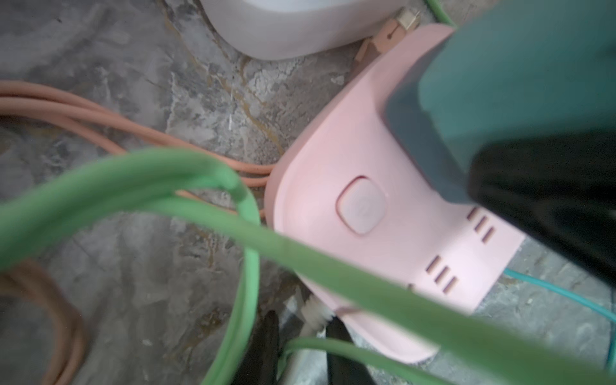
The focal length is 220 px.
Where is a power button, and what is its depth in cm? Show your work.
Position in the image: (360, 205)
Edge pixels: (344, 222), (379, 188)
Span in the image = √((379 - 344)² + (222 - 188)²) = 49 px
Real span ≈ 1.5 cm
Depth = focal length × real span / span in the image = 220 × 1.5 / 49 = 6.7 cm
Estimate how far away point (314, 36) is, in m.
0.08
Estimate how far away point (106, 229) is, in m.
0.08
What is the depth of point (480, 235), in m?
0.09
